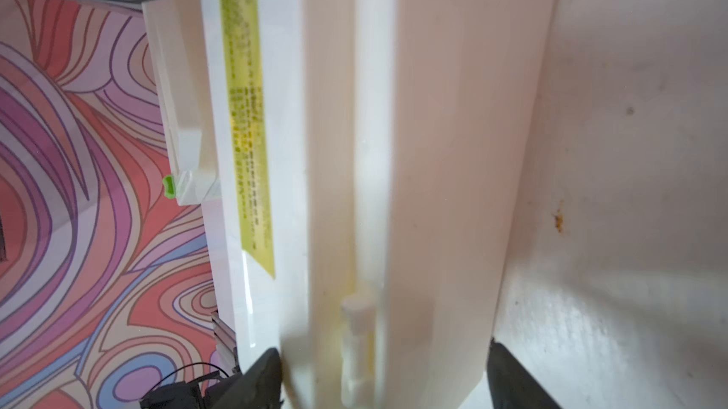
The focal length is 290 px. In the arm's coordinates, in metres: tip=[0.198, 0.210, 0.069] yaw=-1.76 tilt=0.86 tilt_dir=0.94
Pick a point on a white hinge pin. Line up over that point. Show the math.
White hinge pin: at (356, 318)
Spot straight below the gripper: (392, 361)
Error right in the picture ≈ 0.008 m (measured parallel to the ground, though from here the point appears left of the landing spot)
Error up in the picture ≈ 0.025 m
Picture right, in the arm's axes = (cos(yaw), sin(yaw)) = (cos(-1.76), sin(-1.76)) = (-0.188, -0.982)
Picture up, in the arm's axes = (-sin(yaw), cos(yaw)) = (0.982, -0.188)
Move = error right * picture right + error up * picture up = 0.008 * (-0.188, -0.982) + 0.025 * (0.982, -0.188) = (0.023, -0.013) m
Goal = tip + move = (0.198, 0.210) + (0.023, -0.013) = (0.221, 0.197) m
Length of the move = sqrt(0.023^2 + (-0.013)^2) = 0.026 m
Lined up already (within 0.02 m)? 0.026 >= 0.02, so no
